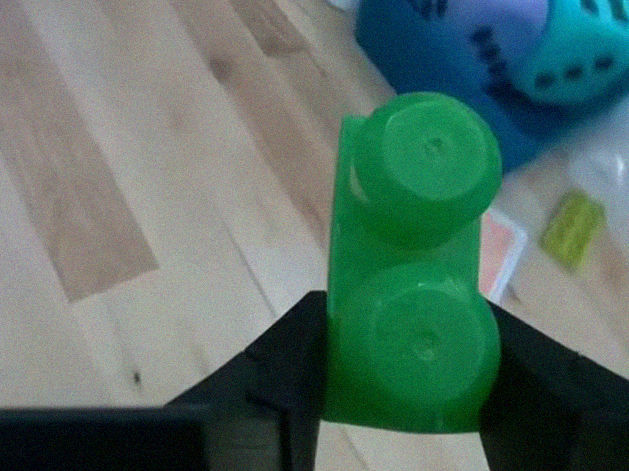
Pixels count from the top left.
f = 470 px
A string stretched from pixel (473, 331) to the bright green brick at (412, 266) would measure 0.014m.
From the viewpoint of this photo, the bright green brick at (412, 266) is 0.079m away.
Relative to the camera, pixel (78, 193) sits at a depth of 0.274m.
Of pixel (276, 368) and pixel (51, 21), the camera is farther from pixel (51, 21).
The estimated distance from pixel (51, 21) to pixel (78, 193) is 0.130m.
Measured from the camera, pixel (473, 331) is 0.074m away.
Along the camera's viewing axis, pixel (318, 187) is 0.313m out.
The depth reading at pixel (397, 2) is 0.314m.
